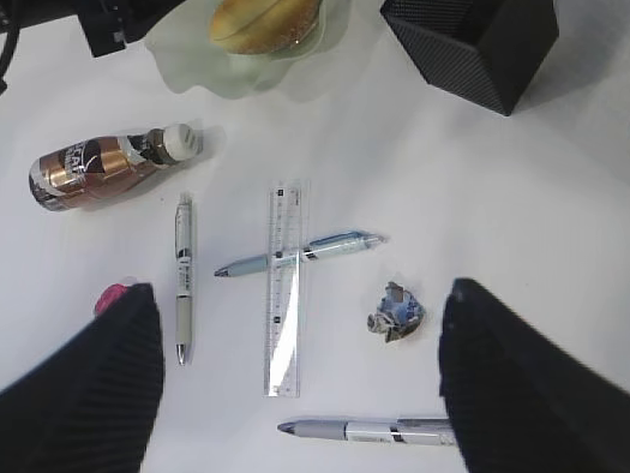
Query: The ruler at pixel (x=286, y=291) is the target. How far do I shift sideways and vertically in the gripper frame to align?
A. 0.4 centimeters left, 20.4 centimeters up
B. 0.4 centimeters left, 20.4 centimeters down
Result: B. 0.4 centimeters left, 20.4 centimeters down
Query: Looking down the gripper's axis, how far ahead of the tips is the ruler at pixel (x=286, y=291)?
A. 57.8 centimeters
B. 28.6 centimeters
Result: B. 28.6 centimeters
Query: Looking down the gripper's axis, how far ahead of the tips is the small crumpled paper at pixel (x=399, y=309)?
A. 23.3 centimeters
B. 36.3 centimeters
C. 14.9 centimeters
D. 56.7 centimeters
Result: A. 23.3 centimeters
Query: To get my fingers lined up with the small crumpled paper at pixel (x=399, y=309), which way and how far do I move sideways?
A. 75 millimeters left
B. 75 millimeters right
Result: B. 75 millimeters right
